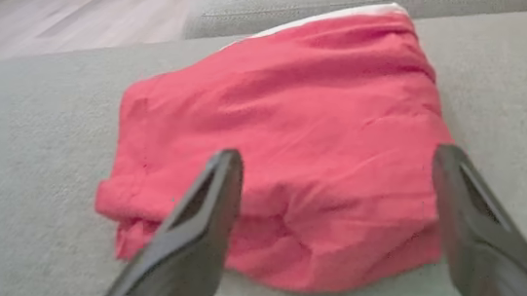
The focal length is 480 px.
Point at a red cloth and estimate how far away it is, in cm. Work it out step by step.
Location: (315, 95)
Endpoints: (103, 214), (445, 126)
Size in pixels = sqrt((445 - 103)**2 + (214 - 126)**2) = 353 px
True size ~ 16.3 cm
Distance = focal length * true size / size in pixels = 480 * 16.3 / 353 = 22.2 cm
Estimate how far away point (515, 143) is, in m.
0.265
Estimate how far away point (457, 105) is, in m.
0.301
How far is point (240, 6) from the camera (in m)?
0.672
